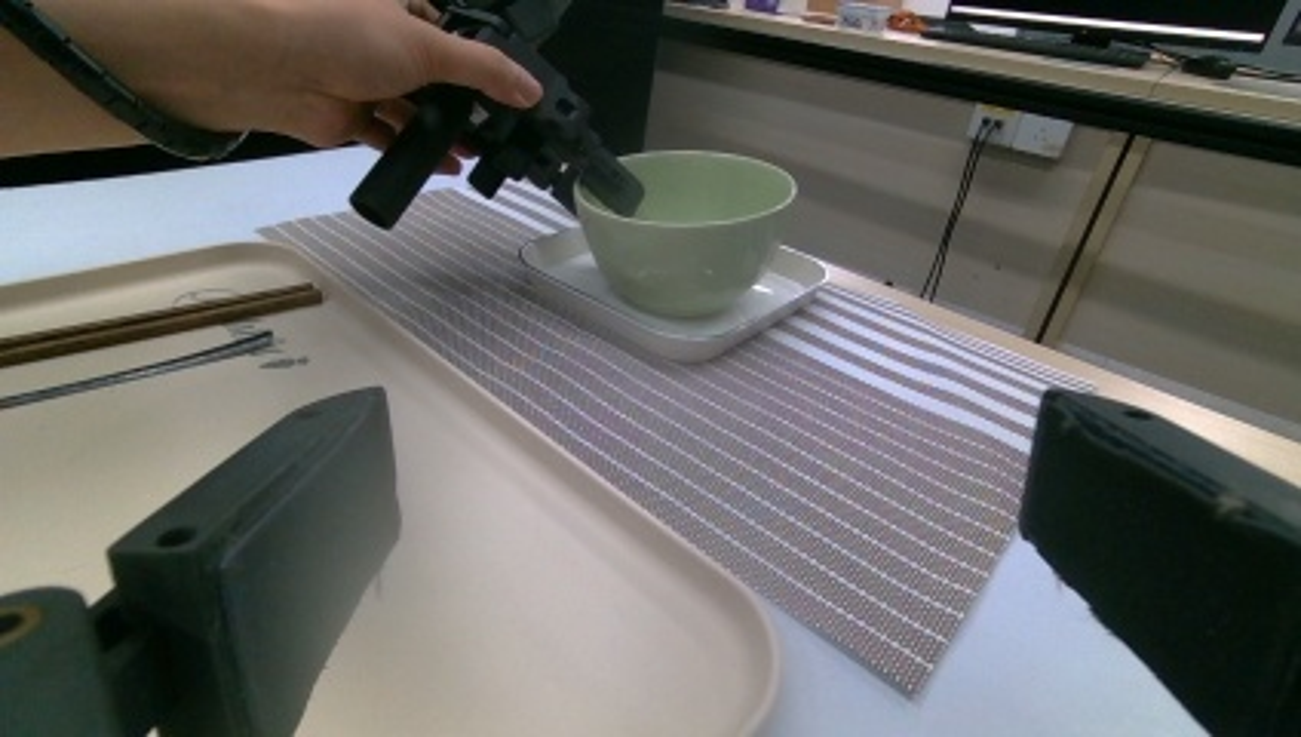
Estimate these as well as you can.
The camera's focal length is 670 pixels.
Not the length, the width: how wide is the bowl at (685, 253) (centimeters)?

10.2 cm

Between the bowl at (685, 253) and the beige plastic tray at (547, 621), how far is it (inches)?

7.5 in

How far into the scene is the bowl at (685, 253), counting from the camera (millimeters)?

329 mm

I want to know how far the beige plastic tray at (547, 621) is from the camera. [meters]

0.201 m

